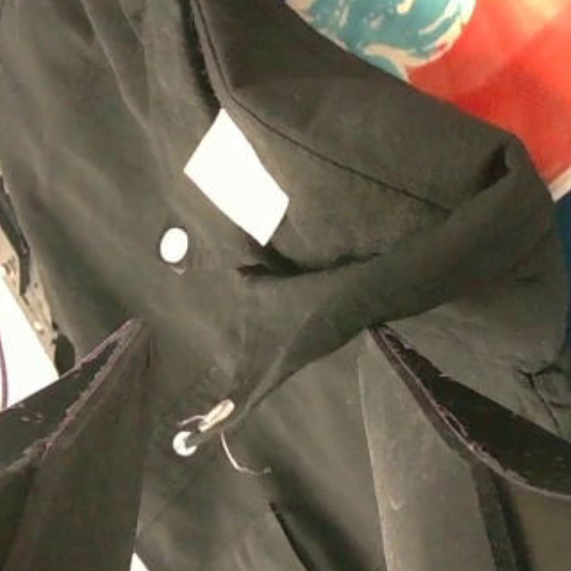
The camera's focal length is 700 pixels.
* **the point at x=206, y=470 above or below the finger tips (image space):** Below.
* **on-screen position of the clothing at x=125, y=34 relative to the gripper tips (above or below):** Above.
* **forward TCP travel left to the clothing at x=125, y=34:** 12.3cm.
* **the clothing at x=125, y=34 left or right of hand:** Left.
